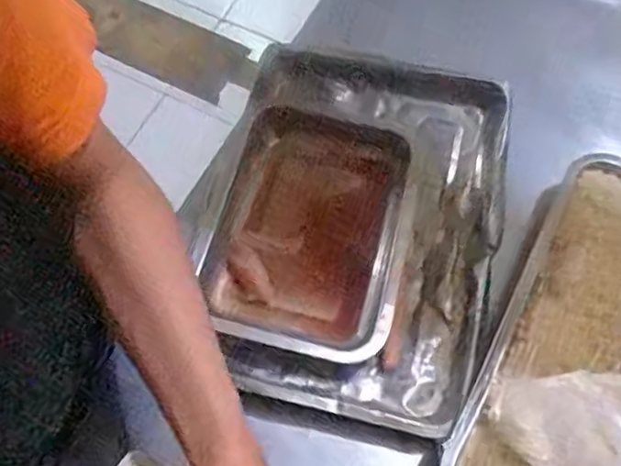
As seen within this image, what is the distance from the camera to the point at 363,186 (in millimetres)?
682

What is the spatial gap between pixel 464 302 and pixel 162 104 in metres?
1.343

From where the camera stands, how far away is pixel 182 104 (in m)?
1.763

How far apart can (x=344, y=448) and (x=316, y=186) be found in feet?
0.859

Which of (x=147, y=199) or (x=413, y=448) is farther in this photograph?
(x=413, y=448)

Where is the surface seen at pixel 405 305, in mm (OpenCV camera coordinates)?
(94, 72, 637)

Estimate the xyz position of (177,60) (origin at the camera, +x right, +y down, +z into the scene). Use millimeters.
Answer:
(-359, -467, 1749)

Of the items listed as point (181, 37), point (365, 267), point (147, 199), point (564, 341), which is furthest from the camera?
point (181, 37)

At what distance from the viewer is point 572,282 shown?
1.969 feet

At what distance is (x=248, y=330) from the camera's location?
0.574m

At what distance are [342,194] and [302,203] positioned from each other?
0.044m

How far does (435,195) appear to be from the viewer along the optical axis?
2.231 feet

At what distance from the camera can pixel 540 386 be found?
19.68 inches

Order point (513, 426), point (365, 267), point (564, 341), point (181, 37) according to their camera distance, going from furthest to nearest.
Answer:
point (181, 37)
point (365, 267)
point (564, 341)
point (513, 426)

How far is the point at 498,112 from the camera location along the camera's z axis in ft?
2.248

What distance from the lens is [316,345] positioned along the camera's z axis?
1.870ft

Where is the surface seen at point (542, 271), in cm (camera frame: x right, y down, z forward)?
(22.0, 3.6, 61.2)

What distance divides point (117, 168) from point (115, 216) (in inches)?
1.35

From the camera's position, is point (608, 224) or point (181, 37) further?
point (181, 37)

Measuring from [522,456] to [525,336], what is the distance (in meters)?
0.110

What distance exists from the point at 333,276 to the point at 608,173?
0.963 feet

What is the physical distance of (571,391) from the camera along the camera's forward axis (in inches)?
18.94

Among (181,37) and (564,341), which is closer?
(564,341)
